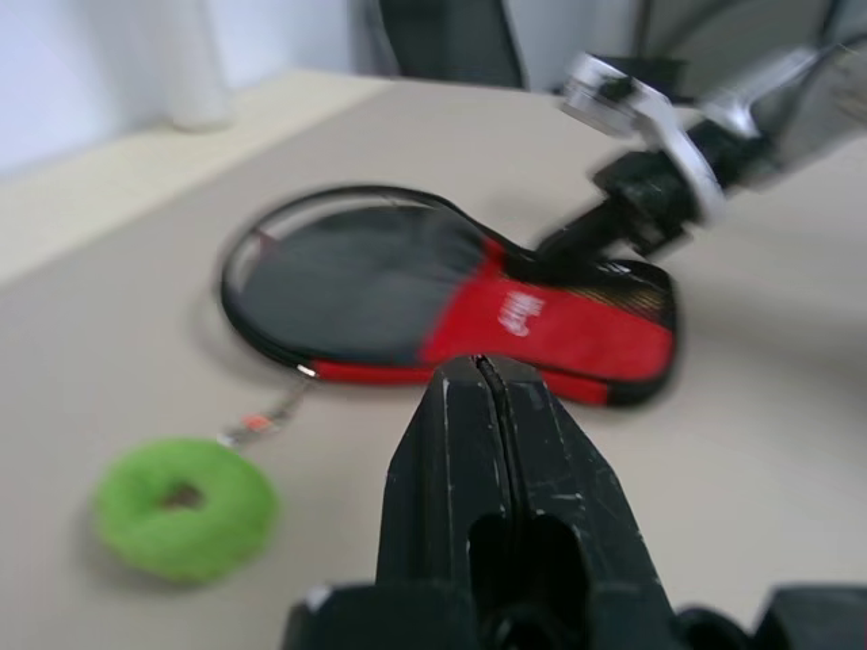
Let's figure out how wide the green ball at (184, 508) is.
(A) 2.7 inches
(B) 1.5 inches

A

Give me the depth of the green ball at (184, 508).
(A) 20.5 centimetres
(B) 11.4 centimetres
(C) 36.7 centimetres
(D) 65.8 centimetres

A

